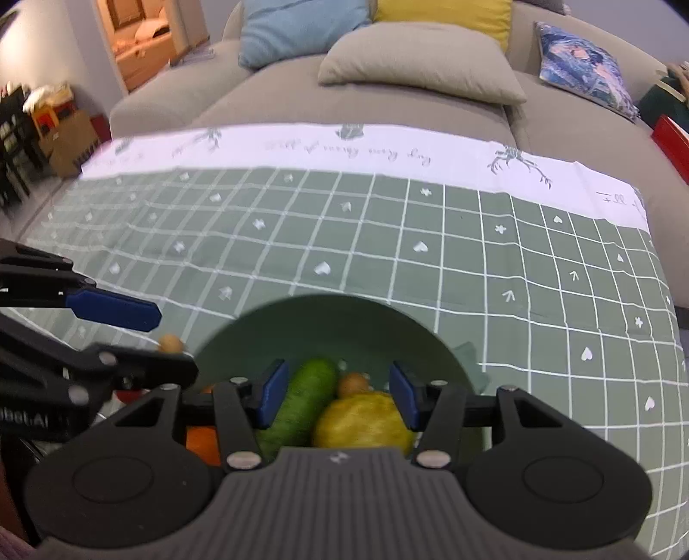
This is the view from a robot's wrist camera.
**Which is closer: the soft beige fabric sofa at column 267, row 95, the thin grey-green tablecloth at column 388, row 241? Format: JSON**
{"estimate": "thin grey-green tablecloth"}

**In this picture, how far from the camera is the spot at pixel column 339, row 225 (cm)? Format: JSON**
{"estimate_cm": 36.5}

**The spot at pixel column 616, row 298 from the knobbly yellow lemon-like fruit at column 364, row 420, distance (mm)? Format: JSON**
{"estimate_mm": 331}

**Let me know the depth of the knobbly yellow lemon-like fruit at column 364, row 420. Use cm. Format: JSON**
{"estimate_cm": 18.6}

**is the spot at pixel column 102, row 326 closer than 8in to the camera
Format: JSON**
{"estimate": false}

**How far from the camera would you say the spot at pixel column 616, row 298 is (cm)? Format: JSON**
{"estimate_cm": 27.7}

